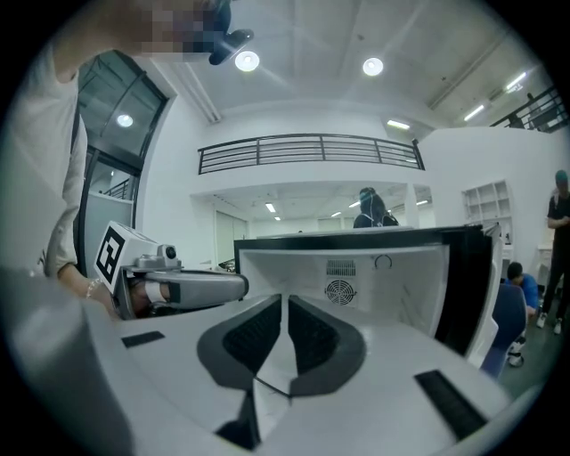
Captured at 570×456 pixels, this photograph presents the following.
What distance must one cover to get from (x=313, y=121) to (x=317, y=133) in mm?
456

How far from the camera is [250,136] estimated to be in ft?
9.918

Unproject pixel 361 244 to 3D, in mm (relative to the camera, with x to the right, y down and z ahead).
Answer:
(105, 21, 176)

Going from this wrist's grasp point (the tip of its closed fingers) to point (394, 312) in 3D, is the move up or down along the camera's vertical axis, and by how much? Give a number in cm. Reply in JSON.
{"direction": "down", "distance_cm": 18.1}

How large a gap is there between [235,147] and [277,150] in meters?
1.097

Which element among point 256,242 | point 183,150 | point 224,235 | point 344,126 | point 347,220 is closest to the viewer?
point 256,242

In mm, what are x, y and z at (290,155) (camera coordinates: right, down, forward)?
(75, -1785, 2947)

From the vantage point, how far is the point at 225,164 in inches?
116.16

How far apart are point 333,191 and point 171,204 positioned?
4.098 m

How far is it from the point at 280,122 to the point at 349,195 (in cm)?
303.2

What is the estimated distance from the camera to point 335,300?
1.248 ft

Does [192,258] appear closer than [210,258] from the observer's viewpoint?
Yes

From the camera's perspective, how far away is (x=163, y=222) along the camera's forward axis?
201.7 centimetres

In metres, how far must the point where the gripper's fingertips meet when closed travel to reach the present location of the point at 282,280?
0.341

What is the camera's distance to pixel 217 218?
439.1 cm

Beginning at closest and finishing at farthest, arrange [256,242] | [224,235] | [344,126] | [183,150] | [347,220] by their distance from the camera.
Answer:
[256,242], [183,150], [344,126], [224,235], [347,220]

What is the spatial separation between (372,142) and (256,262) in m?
4.357

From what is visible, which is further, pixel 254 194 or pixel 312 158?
pixel 254 194

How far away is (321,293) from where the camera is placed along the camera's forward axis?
0.413m

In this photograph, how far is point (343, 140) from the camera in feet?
9.716

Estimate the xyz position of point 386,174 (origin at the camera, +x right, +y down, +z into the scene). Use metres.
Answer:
(2.416, -1.376, 2.707)

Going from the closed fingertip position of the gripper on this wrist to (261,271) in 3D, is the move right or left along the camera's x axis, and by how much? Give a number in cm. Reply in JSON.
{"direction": "left", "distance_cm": 6.5}

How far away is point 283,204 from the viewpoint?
5040 millimetres

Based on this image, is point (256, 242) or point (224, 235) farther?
point (224, 235)

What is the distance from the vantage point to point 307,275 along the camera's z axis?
441mm

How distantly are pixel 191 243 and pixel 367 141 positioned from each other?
5310 millimetres

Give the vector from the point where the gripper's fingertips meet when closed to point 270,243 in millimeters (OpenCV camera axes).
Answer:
(-27, -26, 156)
